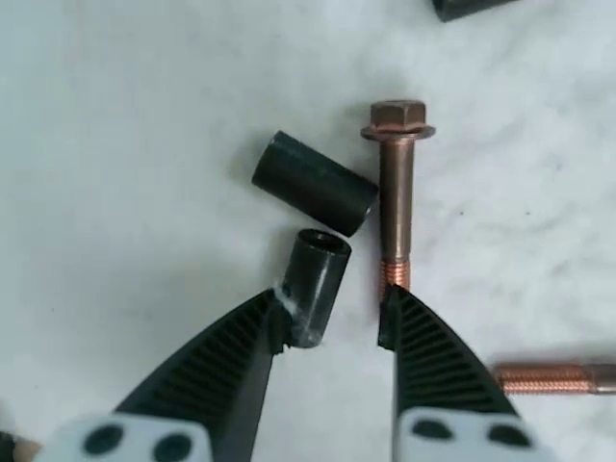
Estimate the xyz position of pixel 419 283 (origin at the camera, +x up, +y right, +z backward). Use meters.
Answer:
(-0.018, 0.036, -0.152)

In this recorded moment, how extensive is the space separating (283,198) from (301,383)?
7.6 cm

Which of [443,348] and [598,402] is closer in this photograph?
[443,348]

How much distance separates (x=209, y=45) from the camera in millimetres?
132

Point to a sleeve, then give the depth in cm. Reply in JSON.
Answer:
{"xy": [315, 284], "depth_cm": 13.5}

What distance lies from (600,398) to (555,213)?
0.076m

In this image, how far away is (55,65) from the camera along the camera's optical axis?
0.444ft

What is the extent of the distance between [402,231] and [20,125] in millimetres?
128

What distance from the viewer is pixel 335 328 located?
0.160 m

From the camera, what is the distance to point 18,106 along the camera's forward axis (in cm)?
14.0

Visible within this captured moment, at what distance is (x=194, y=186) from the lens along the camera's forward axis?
0.478ft

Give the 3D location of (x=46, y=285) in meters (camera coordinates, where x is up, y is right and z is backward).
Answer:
(-0.020, -0.099, -0.159)

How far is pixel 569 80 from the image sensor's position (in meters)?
0.130

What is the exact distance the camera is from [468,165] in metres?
0.139

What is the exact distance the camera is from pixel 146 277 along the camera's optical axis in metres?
0.157

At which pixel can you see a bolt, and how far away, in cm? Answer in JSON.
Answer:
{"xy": [397, 202], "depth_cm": 13.4}

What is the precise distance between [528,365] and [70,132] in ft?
0.578
